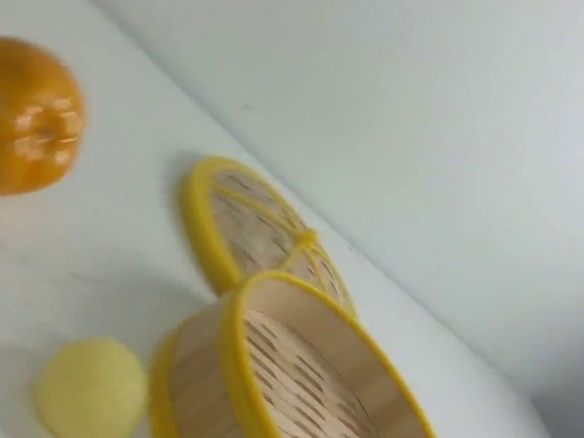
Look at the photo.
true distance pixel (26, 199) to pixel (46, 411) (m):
0.158
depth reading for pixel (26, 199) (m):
0.494
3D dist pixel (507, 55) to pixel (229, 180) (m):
0.341
